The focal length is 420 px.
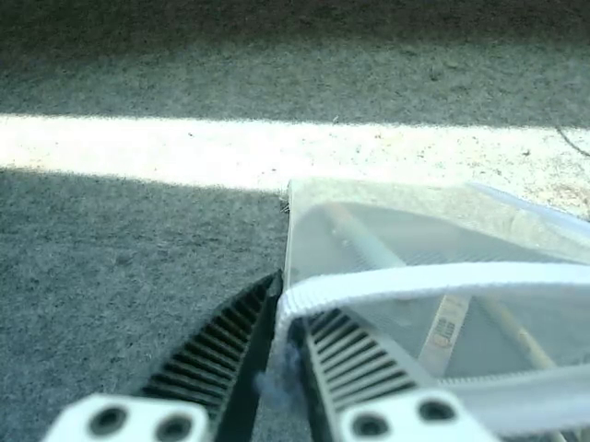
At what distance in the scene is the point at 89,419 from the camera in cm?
7.1

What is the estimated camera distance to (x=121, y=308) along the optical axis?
0.881 ft

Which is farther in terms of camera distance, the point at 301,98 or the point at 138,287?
the point at 301,98

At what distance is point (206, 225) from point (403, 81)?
197 mm

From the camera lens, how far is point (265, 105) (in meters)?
0.335

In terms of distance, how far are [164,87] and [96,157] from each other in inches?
3.20

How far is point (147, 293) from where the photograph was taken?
27.2 centimetres

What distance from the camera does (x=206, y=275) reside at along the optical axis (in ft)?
0.905

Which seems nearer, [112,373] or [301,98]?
[112,373]

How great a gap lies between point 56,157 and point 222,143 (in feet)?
0.416

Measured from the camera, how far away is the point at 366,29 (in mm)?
368

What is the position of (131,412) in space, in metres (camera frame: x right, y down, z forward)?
(-0.029, 0.034, 0.073)

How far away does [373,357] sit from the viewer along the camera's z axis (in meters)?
0.096

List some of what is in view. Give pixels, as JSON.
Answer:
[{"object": "pencil", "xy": [364, 243]}]

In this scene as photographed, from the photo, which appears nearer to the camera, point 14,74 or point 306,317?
point 306,317

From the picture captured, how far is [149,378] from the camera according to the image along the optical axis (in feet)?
0.293

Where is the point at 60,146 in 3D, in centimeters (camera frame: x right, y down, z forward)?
(-18.1, -5.7, 32.4)

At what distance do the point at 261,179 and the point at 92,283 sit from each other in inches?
5.27
